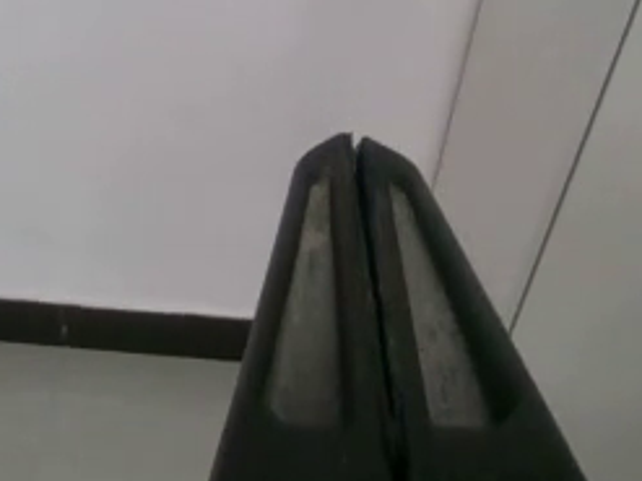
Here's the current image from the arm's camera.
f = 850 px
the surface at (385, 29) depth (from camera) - 0.675 m
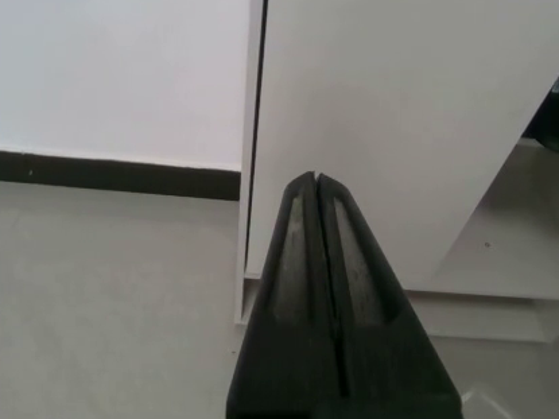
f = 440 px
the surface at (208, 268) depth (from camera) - 0.624 m
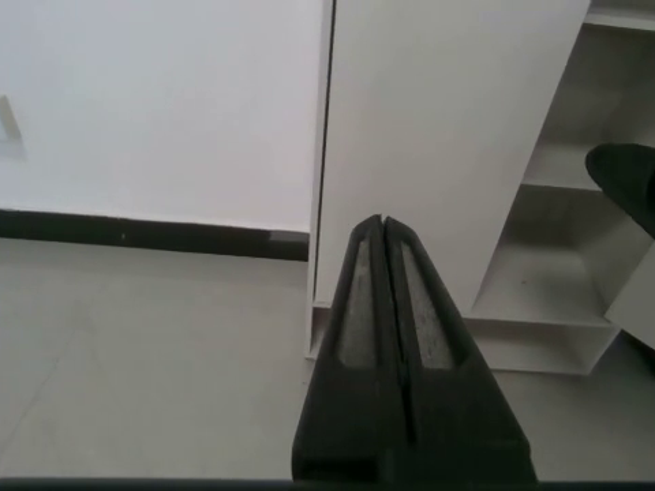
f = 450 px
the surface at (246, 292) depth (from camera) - 0.744 m
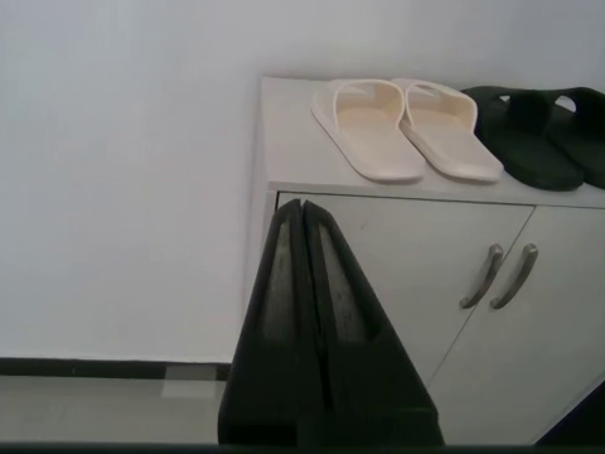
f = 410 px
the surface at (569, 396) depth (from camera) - 0.575 m
